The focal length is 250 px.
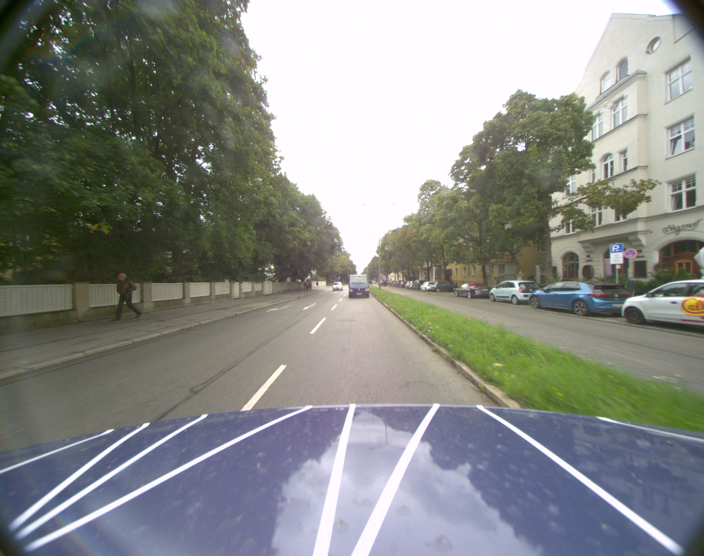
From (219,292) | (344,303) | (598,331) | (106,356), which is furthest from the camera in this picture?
(219,292)

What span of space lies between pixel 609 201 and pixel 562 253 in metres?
11.6

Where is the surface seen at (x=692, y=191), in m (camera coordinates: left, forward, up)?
(-20.04, 14.63, 5.28)

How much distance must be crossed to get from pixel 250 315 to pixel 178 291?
4.92 metres

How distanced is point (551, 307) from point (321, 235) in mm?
27909

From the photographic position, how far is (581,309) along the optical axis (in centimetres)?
1083

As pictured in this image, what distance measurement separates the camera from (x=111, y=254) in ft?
33.6

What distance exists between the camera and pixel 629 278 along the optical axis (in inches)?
702

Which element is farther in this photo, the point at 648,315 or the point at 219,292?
the point at 219,292

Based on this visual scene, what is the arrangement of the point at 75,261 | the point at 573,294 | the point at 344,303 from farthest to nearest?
the point at 344,303 → the point at 573,294 → the point at 75,261

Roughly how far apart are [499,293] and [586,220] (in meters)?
7.45

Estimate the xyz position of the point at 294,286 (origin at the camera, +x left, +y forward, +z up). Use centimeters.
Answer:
(954, 3983, -85)

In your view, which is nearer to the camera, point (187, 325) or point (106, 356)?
point (106, 356)

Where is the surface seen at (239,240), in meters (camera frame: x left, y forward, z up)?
(8.75, 18.99, 3.05)

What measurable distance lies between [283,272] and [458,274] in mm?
33268

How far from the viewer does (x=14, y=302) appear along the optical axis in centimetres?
761

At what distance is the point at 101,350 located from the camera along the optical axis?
656 centimetres

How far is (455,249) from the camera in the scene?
24.4 meters

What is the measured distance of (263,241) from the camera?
24.5 m

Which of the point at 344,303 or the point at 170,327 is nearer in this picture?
the point at 170,327

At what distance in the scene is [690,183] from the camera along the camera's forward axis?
664 inches

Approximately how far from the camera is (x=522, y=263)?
35.2 m

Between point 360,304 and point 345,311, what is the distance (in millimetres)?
4015
